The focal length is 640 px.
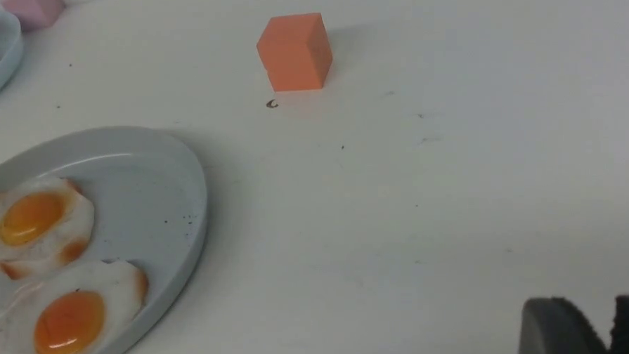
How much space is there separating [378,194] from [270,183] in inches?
2.63

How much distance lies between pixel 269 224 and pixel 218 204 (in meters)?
0.039

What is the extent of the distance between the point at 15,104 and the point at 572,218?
0.426 metres

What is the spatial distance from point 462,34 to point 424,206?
0.152 metres

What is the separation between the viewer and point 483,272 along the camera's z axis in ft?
0.939

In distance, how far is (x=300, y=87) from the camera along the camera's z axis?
42.4 centimetres

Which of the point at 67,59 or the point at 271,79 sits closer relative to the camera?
the point at 271,79

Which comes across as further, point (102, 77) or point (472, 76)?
point (102, 77)

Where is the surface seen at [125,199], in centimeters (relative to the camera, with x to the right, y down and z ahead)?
(-11.4, 1.4, 38.8)

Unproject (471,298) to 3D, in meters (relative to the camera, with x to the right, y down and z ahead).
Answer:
(0.069, 0.054, 0.278)

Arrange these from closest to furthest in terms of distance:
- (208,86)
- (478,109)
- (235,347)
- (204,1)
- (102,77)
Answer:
(235,347), (478,109), (208,86), (102,77), (204,1)

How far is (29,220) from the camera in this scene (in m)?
0.383

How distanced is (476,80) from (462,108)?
0.087 ft

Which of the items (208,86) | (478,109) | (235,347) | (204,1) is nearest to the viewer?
(235,347)

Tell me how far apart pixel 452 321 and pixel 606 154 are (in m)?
0.121

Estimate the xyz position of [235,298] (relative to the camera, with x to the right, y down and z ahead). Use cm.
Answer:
(-3.9, 6.0, 31.5)

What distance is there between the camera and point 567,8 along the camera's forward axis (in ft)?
1.351

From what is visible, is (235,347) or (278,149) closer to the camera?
(235,347)

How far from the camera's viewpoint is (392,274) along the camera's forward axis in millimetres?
299

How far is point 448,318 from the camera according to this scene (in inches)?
10.80

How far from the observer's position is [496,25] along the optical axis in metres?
0.418

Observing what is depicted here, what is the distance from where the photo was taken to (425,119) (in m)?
0.372

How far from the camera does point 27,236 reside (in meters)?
0.376
